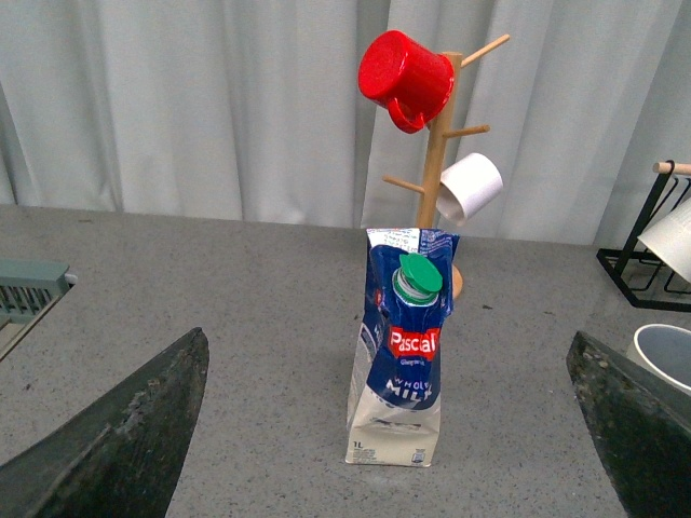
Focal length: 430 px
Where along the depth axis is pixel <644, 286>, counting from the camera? Roughly 61.7 cm.
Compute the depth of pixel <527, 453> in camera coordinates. Pixel <527, 453> sits about 39.0 cm away.
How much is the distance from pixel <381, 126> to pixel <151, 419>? Roughly 58.0 cm in a straight line.
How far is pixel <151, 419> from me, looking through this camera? Looks like 7.5 cm.
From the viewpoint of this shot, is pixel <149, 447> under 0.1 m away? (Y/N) Y
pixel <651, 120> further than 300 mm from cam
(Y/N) Y
